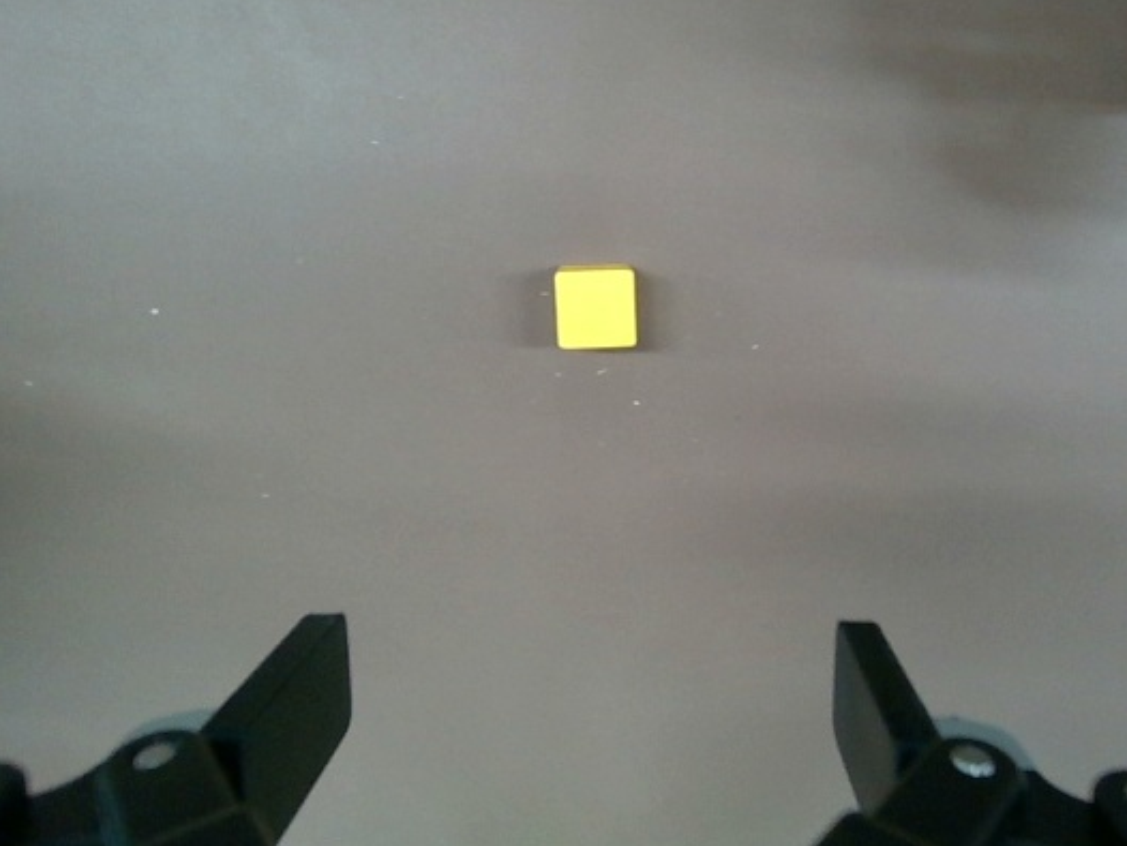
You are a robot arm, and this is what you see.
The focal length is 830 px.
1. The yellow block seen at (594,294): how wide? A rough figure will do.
Approximately 5 centimeters.
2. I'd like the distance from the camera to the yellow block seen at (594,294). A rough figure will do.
Approximately 53 centimeters.
